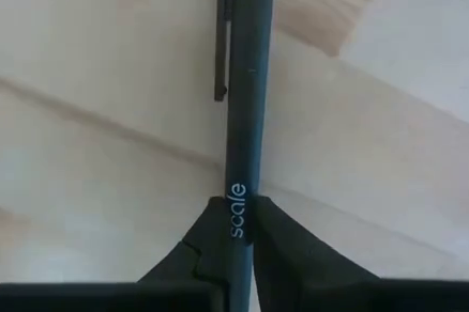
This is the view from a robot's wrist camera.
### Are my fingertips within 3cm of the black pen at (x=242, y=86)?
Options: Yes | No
No

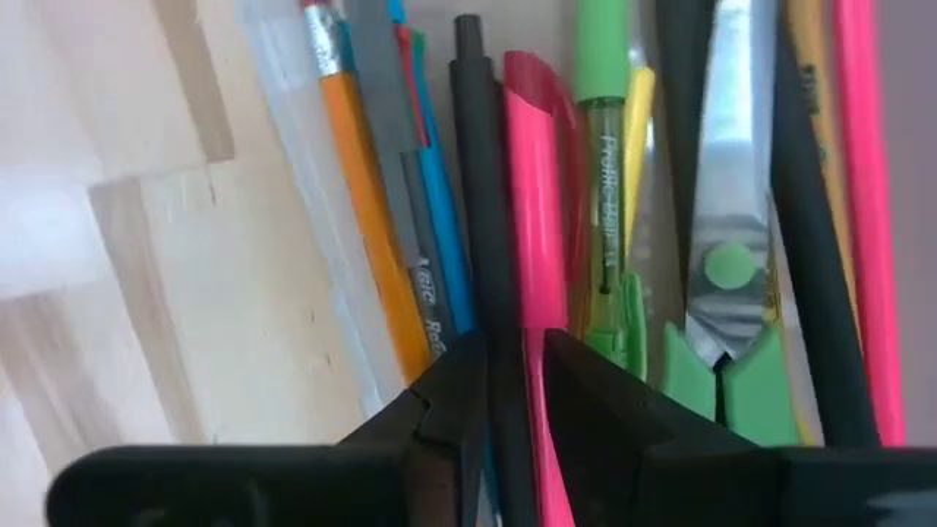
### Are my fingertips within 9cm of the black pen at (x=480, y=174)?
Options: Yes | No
Yes

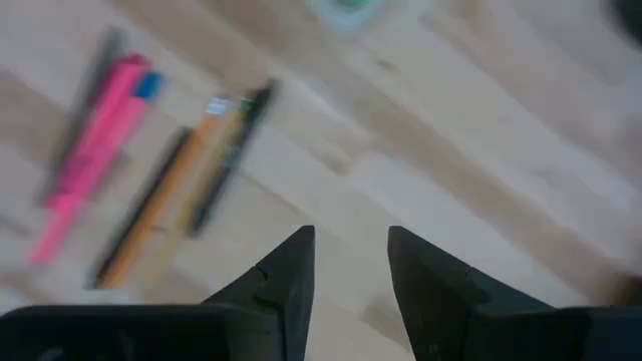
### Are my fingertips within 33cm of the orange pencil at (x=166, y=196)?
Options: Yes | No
Yes

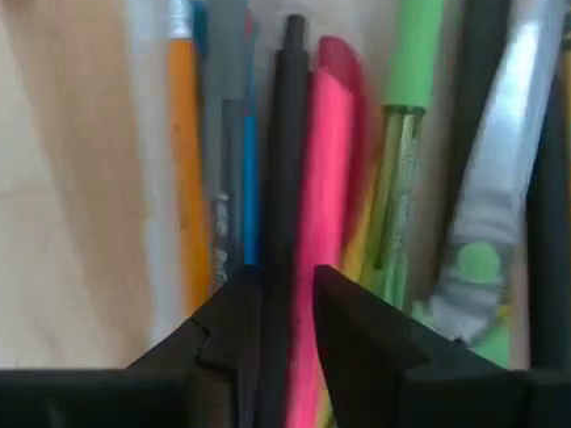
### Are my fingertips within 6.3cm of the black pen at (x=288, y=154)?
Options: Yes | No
Yes

